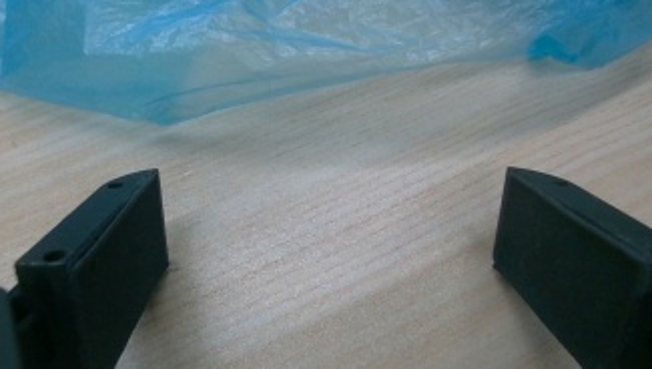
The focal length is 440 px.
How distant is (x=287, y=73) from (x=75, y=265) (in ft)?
0.28

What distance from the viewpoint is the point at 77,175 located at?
112mm

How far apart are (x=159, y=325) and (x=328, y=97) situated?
0.08m

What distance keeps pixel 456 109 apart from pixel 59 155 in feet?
0.37

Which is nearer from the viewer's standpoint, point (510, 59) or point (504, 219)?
point (504, 219)

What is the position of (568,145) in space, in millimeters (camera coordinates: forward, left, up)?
(126, -68, 11)

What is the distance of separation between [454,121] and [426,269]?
0.04 metres

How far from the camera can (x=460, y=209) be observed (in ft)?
0.38

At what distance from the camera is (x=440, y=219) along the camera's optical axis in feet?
0.37

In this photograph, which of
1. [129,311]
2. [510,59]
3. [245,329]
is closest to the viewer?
[129,311]

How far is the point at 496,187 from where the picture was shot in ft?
0.39

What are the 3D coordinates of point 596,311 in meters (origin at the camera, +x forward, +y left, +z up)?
(0.071, -0.042, -0.020)

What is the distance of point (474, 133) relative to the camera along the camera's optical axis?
12.6cm

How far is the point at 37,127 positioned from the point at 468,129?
0.12 metres

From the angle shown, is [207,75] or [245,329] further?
[207,75]

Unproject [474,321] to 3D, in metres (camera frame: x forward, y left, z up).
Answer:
(0.103, -0.034, -0.031)

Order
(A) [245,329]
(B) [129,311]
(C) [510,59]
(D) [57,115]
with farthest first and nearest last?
(C) [510,59] > (D) [57,115] > (A) [245,329] > (B) [129,311]

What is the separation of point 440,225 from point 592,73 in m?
0.08

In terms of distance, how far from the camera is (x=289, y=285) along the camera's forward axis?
104 millimetres

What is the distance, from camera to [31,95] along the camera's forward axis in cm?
11.5

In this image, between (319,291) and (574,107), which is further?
(574,107)

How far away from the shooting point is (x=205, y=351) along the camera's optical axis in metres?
0.10

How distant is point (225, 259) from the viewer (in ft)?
0.34
